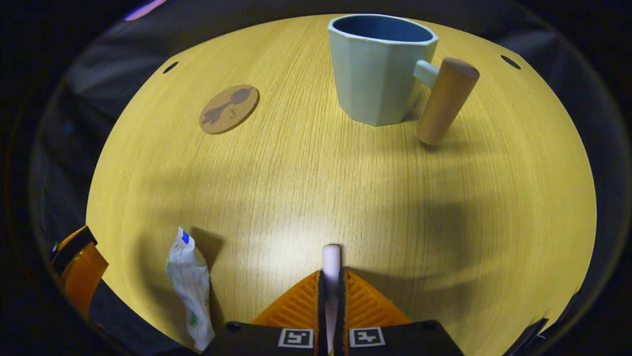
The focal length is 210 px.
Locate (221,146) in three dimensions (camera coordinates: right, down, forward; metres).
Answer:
(-0.101, -0.039, 0.195)

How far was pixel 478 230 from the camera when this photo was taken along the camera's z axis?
0.121 metres

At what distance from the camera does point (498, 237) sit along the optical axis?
0.113 m

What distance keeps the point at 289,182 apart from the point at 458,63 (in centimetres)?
15.7

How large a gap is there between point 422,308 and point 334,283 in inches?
3.10

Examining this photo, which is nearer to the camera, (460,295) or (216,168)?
(460,295)

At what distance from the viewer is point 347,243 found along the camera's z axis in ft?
0.461

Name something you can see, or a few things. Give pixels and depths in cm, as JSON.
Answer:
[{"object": "toothbrush", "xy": [331, 258], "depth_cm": 13.1}, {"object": "cup", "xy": [378, 70], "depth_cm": 11.1}, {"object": "coaster", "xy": [229, 108], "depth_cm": 21.1}, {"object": "toothpaste", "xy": [191, 286], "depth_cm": 12.6}, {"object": "table", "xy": [319, 186], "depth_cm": 16.1}]

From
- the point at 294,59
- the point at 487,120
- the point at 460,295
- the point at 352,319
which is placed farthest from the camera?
the point at 294,59

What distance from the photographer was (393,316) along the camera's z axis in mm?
68

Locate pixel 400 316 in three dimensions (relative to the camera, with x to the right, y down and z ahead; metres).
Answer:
(0.039, 0.075, 0.067)

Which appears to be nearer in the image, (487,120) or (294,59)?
(487,120)

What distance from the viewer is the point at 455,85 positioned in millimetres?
77

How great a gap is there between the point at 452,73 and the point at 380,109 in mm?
79

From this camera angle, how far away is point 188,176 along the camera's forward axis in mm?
190

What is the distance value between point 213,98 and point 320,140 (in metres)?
0.173

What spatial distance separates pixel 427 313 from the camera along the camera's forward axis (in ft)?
0.344

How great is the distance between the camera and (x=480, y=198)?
13.0 cm
